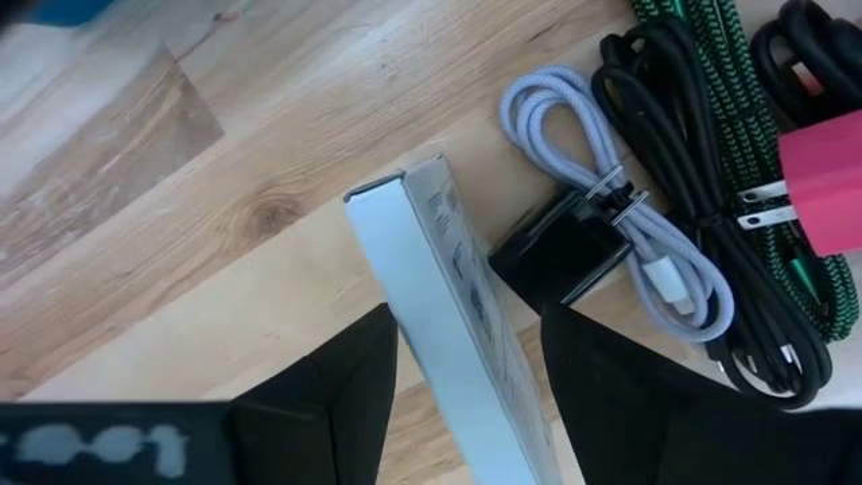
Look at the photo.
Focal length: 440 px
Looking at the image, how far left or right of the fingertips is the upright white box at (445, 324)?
left: 0.008 m
